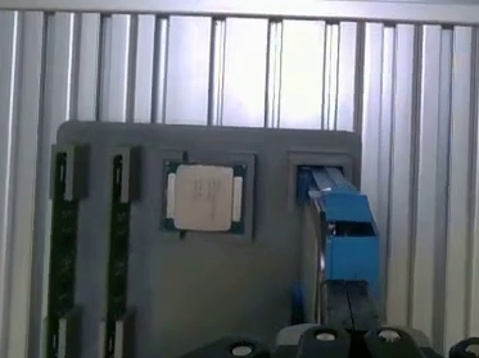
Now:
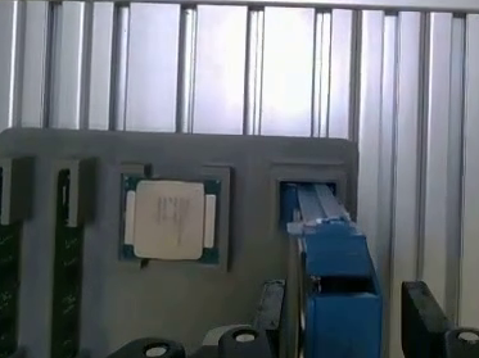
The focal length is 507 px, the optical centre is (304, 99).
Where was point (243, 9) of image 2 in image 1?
[264, 21]
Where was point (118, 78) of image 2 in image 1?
[159, 79]
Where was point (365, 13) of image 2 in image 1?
[367, 25]
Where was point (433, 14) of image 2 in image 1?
[425, 26]
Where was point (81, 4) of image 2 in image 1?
[127, 16]
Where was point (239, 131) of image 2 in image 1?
[261, 124]
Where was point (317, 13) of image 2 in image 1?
[327, 25]
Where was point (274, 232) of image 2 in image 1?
[291, 207]
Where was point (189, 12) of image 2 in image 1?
[218, 23]
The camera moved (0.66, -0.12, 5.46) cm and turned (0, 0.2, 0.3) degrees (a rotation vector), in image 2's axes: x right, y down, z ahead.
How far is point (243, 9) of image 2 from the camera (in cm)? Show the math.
Match in image 1: (264, 21)
Lens distortion: small
Corrected for the turn = (264, 21) rotated by (0, -0.2, -0.3) degrees = (262, 21)
Parallax in x = 262 - 243 = 19 px
Pixels from centre = 262 - 304 = -42 px
Depth = (focal length · move right - pixels from centre · move ahead) / parallax = (507 · 0.66 - (-42) · 5.46) / 19 = (334.62 - (-229.32)) / 19 = 563.94 / 19 = 29.7 cm
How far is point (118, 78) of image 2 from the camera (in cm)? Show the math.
Match in image 1: (159, 79)
Lens distortion: small
Corrected for the turn = (159, 79) rotated by (0, -0.2, -0.3) degrees = (157, 80)
Parallax in x = 157 - 118 = 39 px
Pixels from centre = 157 - 304 = -147 px
Depth = (focal length · move right - pixels from centre · move ahead) / parallax = (507 · 0.66 - (-147) · 5.46) / 39 = (334.62 - (-802.62)) / 39 = 1137.24 / 39 = 29.2 cm
